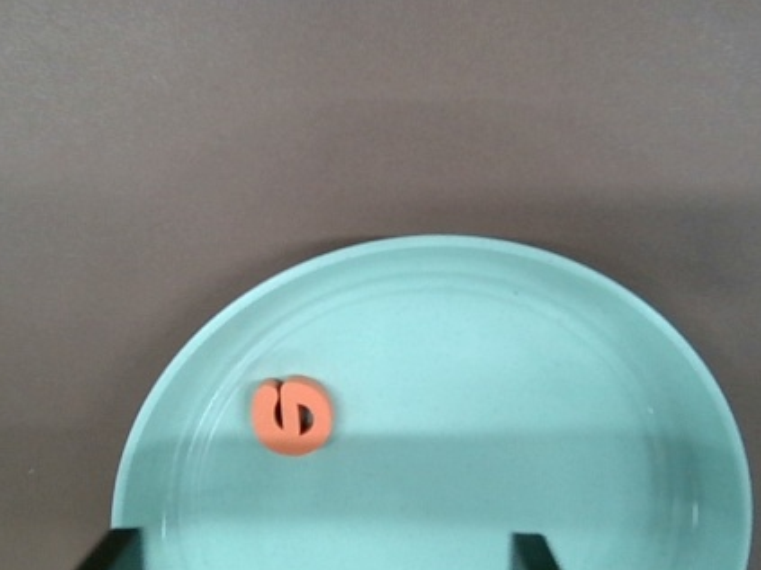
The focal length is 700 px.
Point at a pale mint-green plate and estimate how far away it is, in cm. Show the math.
Position in the image: (515, 396)
Opposite edges: (117, 482), (747, 482)
Size in pixels = 747 - 117 = 630 px
True size ≈ 19.1 cm
Distance from the camera = focal length × true size / size in pixels = 700 × 19.1 / 630 = 21.2 cm
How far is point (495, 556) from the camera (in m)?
0.240
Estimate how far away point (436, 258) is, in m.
0.202
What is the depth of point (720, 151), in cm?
21.4
